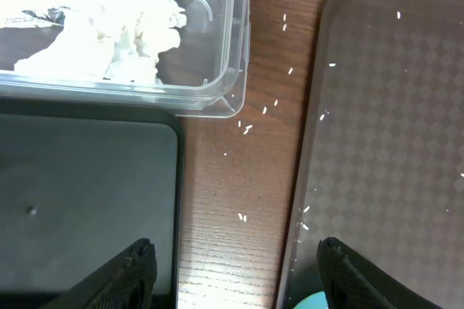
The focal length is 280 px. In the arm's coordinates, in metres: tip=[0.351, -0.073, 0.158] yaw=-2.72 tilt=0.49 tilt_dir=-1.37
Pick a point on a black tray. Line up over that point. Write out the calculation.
Black tray: at (75, 161)
Spot straight below the gripper: (211, 193)
Gap right in the picture: about -0.119 m
Gap up in the picture: about 0.027 m
Picture right, in the arm's axes = (cos(yaw), sin(yaw)) = (cos(-2.72), sin(-2.72)) = (-0.912, -0.409)
Picture up, in the arm's axes = (-sin(yaw), cos(yaw)) = (0.409, -0.912)
Move = gap right * picture right + gap up * picture up = -0.119 * (-0.912, -0.409) + 0.027 * (0.409, -0.912) = (0.120, 0.024) m
Goal = tip + move = (0.351, -0.073) + (0.120, 0.024) = (0.471, -0.049) m
Length of the move = sqrt(0.120^2 + 0.024^2) = 0.122 m
Already lined up (within 0.02 m)? 0.122 >= 0.02, so no
